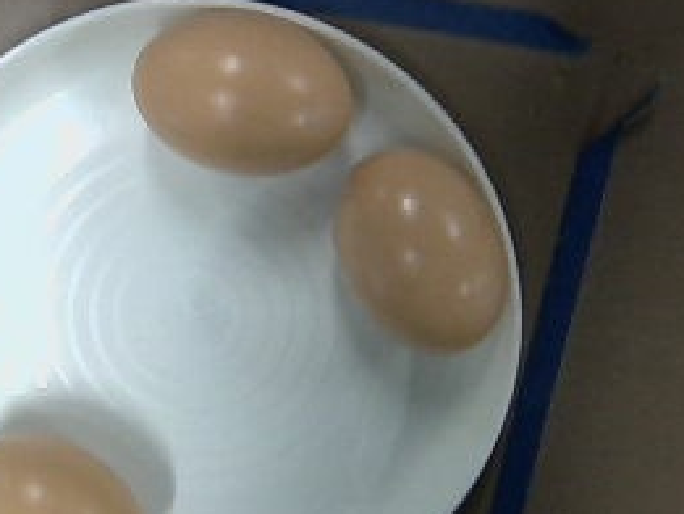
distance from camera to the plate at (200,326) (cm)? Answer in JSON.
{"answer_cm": 35.4}
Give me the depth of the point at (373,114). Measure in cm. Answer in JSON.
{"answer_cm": 33.7}
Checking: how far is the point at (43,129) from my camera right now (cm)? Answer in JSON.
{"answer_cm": 33.6}
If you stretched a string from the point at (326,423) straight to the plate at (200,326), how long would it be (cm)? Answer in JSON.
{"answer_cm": 4.7}
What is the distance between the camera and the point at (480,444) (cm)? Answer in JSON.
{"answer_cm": 35.4}
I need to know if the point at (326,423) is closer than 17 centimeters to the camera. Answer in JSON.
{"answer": false}
